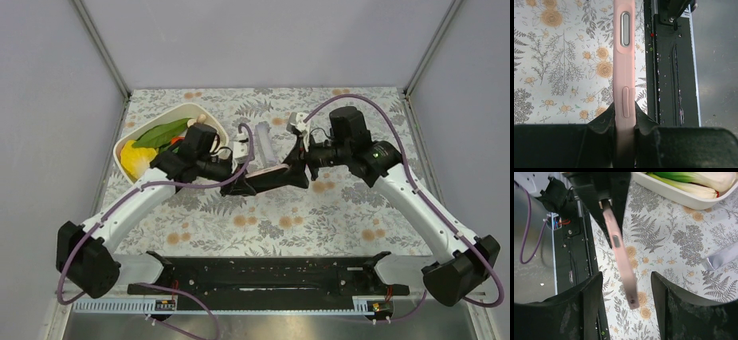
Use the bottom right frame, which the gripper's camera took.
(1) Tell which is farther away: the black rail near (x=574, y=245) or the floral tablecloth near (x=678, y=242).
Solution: The black rail.
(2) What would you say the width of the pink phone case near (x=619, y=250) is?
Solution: Approximately 1.1 cm.
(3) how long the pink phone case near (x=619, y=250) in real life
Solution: Approximately 14.4 cm.
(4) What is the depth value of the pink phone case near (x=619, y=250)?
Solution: Approximately 13.3 cm.
